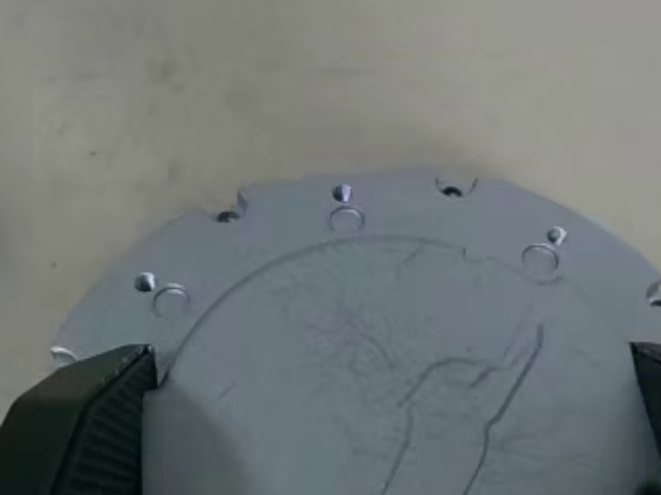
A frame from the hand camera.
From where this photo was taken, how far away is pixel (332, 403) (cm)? The depth is 9.1 centimeters.
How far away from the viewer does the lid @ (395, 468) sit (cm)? Roughly 8.7 centimeters.
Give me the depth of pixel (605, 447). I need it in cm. I'd say 8.9 centimeters.
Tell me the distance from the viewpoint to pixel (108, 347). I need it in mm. Depth: 99 millimeters.
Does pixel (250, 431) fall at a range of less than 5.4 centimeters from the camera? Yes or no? No.
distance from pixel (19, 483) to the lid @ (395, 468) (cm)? Close to 3.9 centimeters.
